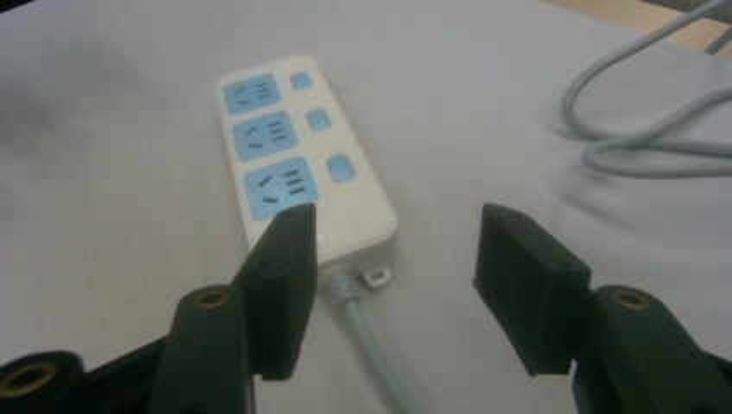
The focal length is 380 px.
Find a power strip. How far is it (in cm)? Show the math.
Pixel: (296, 152)
Endpoints: (238, 193), (368, 164)
Size in pixels = √((368 − 238)² + (193 − 164)²) = 133 px
Physical size ≈ 7.0 cm
Depth = focal length × physical size / size in pixels = 380 × 7.0 / 133 = 20.0 cm
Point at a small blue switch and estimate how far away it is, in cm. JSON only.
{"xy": [339, 164], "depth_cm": 20.1}
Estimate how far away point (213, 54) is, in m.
0.323
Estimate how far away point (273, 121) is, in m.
0.224
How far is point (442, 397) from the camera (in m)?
0.161
